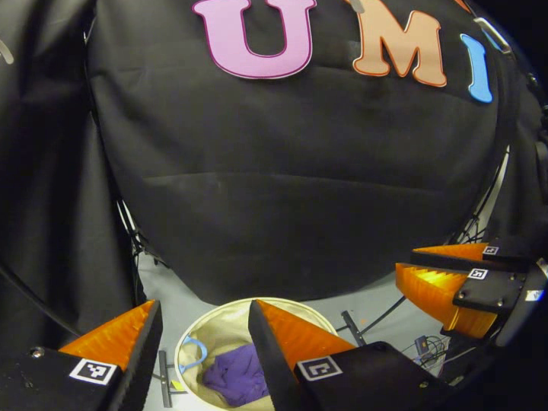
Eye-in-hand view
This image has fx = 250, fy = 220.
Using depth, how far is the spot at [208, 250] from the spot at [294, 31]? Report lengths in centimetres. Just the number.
80.2
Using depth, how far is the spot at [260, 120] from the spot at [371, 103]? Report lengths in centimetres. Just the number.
29.6
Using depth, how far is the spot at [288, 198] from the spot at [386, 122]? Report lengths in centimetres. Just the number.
36.5
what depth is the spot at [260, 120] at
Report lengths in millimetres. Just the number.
558
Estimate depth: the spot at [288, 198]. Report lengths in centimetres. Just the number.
68.6
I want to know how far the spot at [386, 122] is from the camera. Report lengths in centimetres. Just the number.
56.8
